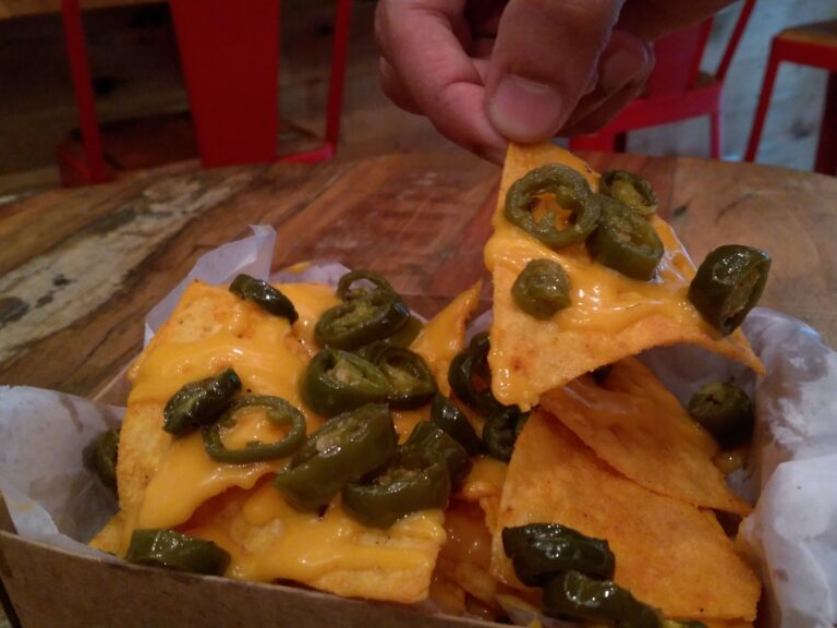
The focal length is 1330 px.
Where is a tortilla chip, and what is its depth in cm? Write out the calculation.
Pixel: (594, 305)
Opposite edges: (484, 258), (761, 365)
Span in the image = √((761 - 484)² + (365 - 258)²) = 297 px
Physical span ≈ 6.3 cm
Distance = focal length · physical span / span in the image = 1330 · 6.3 / 297 = 28.2 cm
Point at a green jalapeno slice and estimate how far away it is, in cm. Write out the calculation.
Pixel: (338, 456)
Opposite edges: (284, 497), (389, 415)
Span in the image = √((389 - 284)² + (497 - 415)²) = 133 px
Physical span ≈ 2.7 cm
Distance = focal length · physical span / span in the image = 1330 · 2.7 / 133 = 27.0 cm
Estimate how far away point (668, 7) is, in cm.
39.1
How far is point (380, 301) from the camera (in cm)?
32.2
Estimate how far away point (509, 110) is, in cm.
32.3
